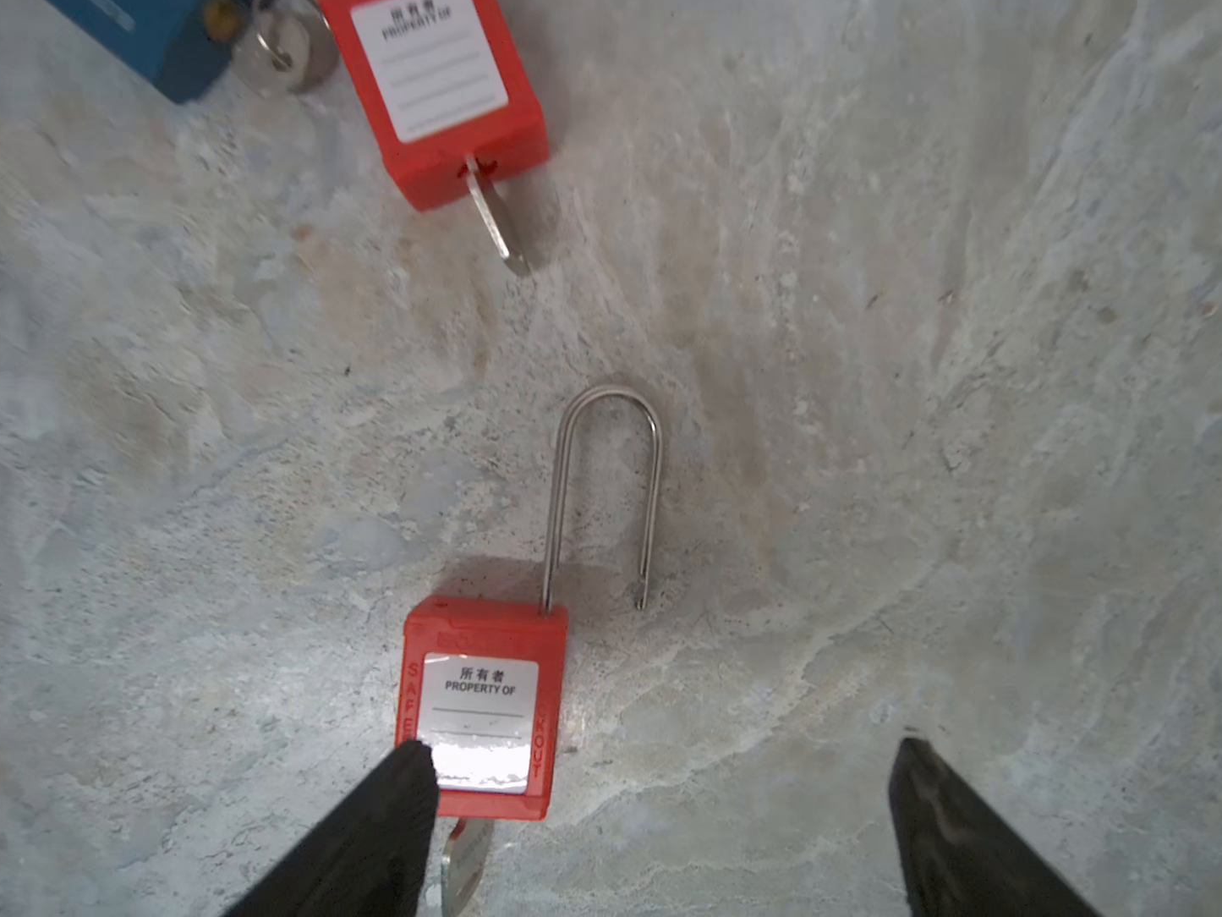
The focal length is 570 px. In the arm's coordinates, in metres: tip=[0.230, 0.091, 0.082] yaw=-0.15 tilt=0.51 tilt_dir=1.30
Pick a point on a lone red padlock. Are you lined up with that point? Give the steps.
Lone red padlock: pixel (485, 706)
Where the gripper would land: (624, 648)
Error right in the image ≈ -0.034 m
Error up in the image ≈ -0.006 m
Image right, in the arm's axes = (cos(yaw), sin(yaw)) = (cos(-0.15), sin(-0.15)) = (0.989, -0.149)
Image up, in the arm's axes = (-sin(yaw), cos(yaw)) = (0.149, 0.989)
Move = error right · image right + error up · image up = -0.034 · (0.989, -0.149) + (-0.006) · (0.149, 0.989) = (-0.035, -0.001) m
Target = tip + move = (0.230, 0.091) + (-0.035, -0.001) = (0.195, 0.090) m
Length of the move = √((-0.035)² + (-0.001)²) = 0.035 m
Lined up (within 0.02 m)? 0.035 ≥ 0.02, so no
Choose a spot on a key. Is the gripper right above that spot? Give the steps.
Key: pixel (467, 860)
Where the gripper would land: (624, 648)
Error right in the image ≈ -0.043 m
Error up in the image ≈ -0.053 m
Image right, in the arm's axes = (cos(yaw), sin(yaw)) = (cos(-0.15), sin(-0.15)) = (0.989, -0.149)
Image up, in the arm's axes = (-sin(yaw), cos(yaw)) = (0.149, 0.989)
Move = error right · image right + error up · image up = -0.043 · (0.989, -0.149) + (-0.053) · (0.149, 0.989) = (-0.050, -0.046) m
Target = tip + move = (0.230, 0.091) + (-0.050, -0.046) = (0.180, 0.045) m
Length of the move = √((-0.050)² + (-0.046)²) = 0.068 m
Lined up (within 0.02 m)? 0.068 ≥ 0.02, so no
